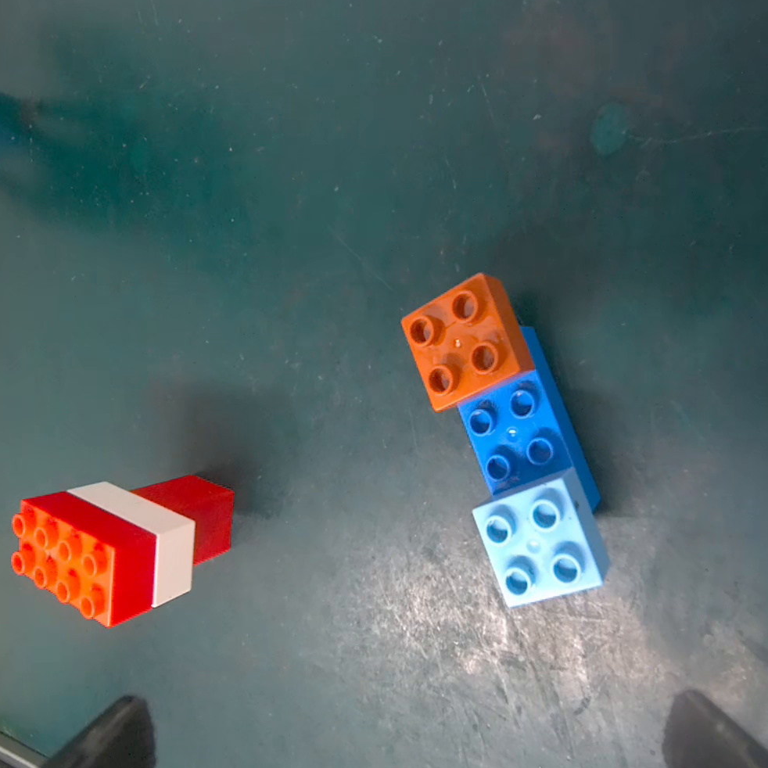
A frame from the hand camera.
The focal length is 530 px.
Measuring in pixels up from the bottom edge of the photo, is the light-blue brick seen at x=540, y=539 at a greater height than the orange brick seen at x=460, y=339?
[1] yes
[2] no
2
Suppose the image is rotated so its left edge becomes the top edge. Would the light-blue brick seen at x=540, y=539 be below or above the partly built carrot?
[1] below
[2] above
1
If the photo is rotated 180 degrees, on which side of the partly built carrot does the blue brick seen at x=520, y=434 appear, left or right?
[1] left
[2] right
1
